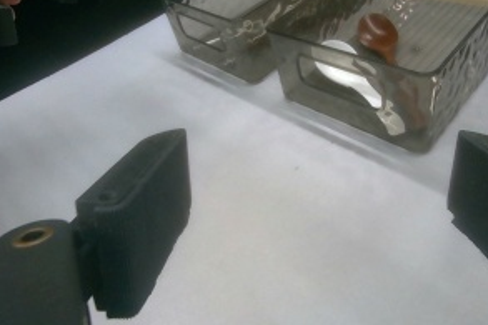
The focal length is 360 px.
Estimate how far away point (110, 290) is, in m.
0.067
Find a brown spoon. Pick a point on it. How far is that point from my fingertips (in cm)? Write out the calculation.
Where the fingertips would meet: at (314, 146), depth ≈ 11.2 cm
Brown spoon: at (378, 35), depth ≈ 37.7 cm
Ahead = object depth - fingertip depth = 37.7 - 11.2 = 26.5 cm
Right of the fingertips ≈ 8.8 cm
Down from the fingertips ≈ -10.0 cm
Total distance = √(ahead² + right² + down²) = √(26.5² + 8.8² + (-10.0)²) = 29.7 cm
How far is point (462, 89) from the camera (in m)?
0.284
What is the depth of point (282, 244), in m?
0.245
